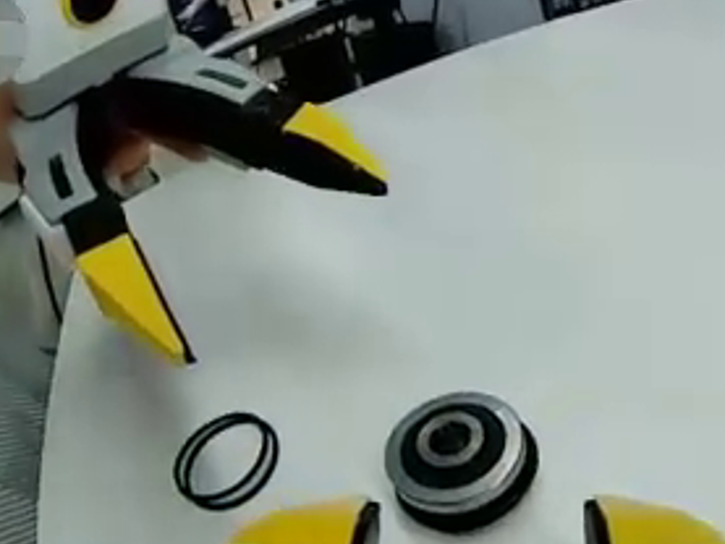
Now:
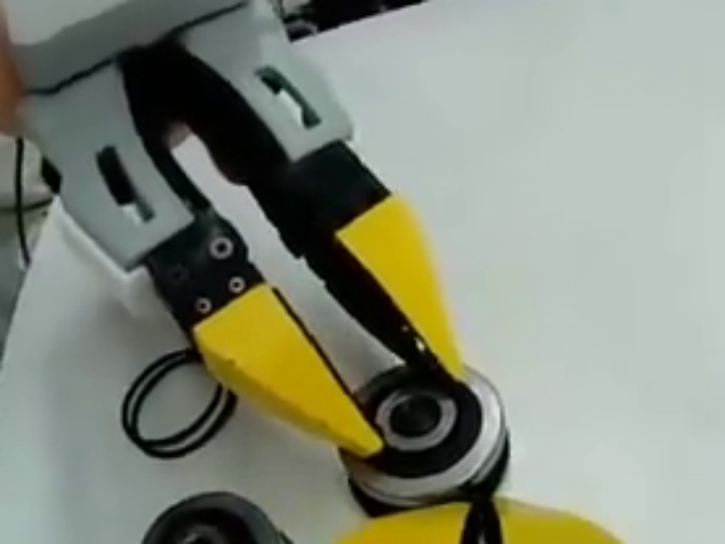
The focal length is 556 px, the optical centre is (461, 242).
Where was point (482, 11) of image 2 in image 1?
[457, 74]
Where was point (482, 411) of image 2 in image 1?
[505, 430]
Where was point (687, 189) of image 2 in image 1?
[664, 219]
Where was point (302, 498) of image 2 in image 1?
hidden
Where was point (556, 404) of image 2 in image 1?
[570, 417]
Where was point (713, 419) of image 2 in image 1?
[708, 412]
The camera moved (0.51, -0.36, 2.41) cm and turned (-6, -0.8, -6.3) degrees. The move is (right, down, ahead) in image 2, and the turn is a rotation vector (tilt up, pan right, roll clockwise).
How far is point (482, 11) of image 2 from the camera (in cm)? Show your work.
Match in image 1: (457, 74)
Lens distortion: too large to triangulate
Estimated depth ≈ 52.7 cm
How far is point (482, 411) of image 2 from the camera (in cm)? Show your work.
Match in image 1: (505, 430)
Lens distortion: too large to triangulate
Estimated depth ≈ 12.7 cm
